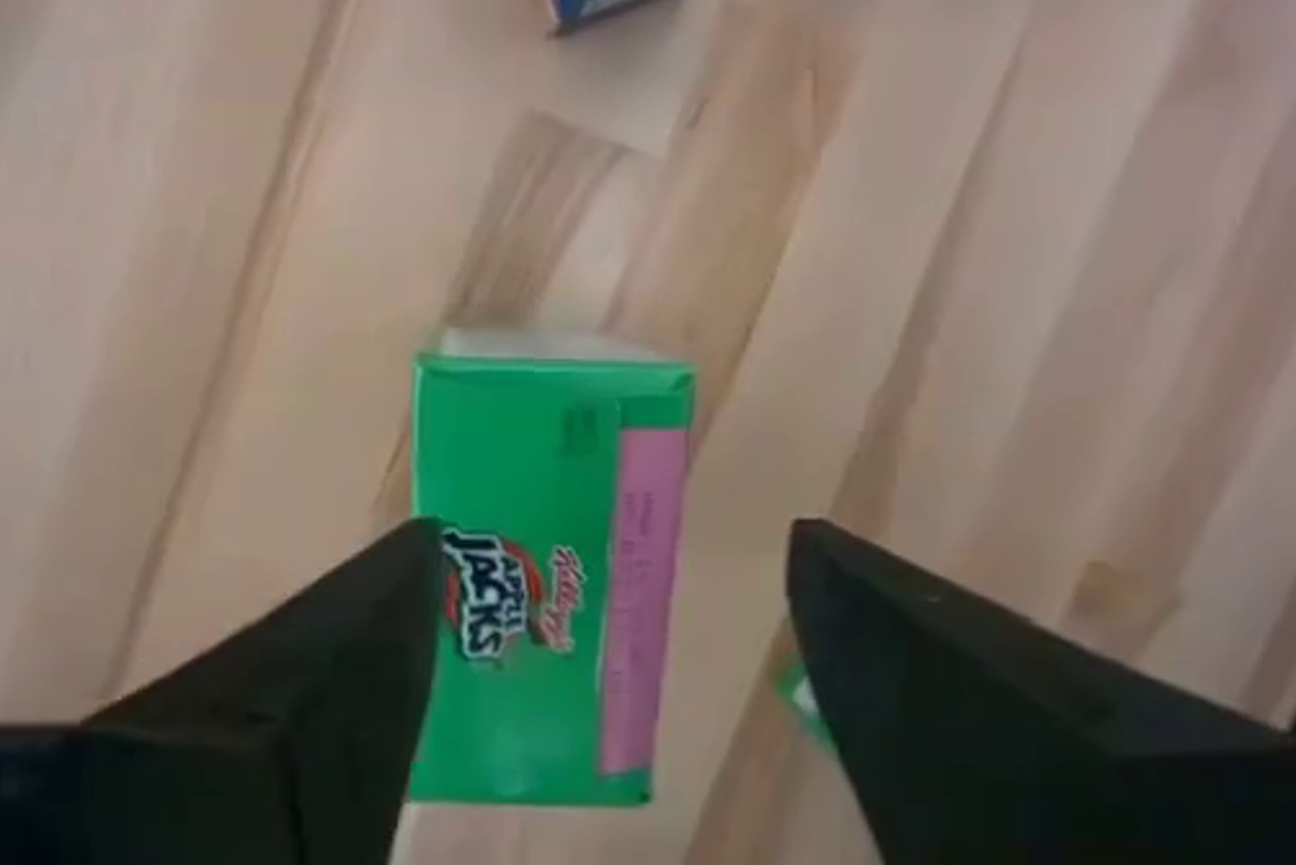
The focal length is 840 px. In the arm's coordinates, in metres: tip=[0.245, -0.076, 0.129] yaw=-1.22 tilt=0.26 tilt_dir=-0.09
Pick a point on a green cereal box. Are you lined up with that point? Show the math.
Green cereal box: pixel (548, 411)
Where the gripper would land: (591, 514)
Offset right in the picture: about -0.007 m
Offset up in the picture: about 0.016 m
Picture right, in the arm's axes = (cos(yaw), sin(yaw)) = (cos(-1.22), sin(-1.22)) = (0.344, -0.939)
Picture up, in the arm's axes = (-sin(yaw), cos(yaw)) = (0.939, 0.344)
Move = offset right * picture right + offset up * picture up = -0.007 * (0.344, -0.939) + 0.016 * (0.939, 0.344) = (0.013, 0.012) m
Target = tip + move = (0.245, -0.076) + (0.013, 0.012) = (0.258, -0.064) m
Length of the move = sqrt(0.013^2 + 0.012^2) = 0.018 m
Lined up (within 0.02 m)? 0.018 < 0.02, so yes
